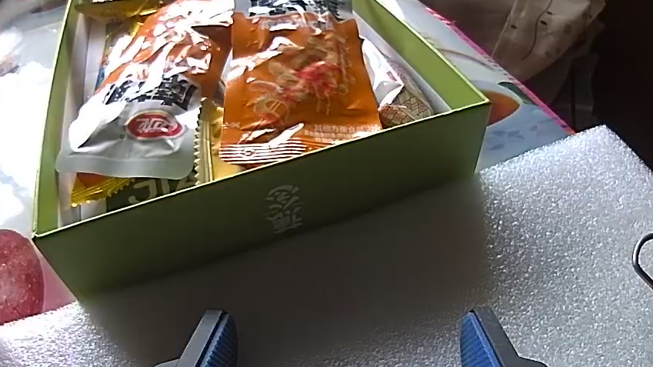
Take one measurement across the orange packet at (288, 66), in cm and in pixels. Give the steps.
Physical span ≈ 5.2 cm
Opposite edges: (229, 64), (367, 70)
Span in the image = √((367 - 229)² + (70 - 64)²) = 138 px
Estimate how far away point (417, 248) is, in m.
0.145
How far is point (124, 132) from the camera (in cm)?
15.0
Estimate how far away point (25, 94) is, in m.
0.221
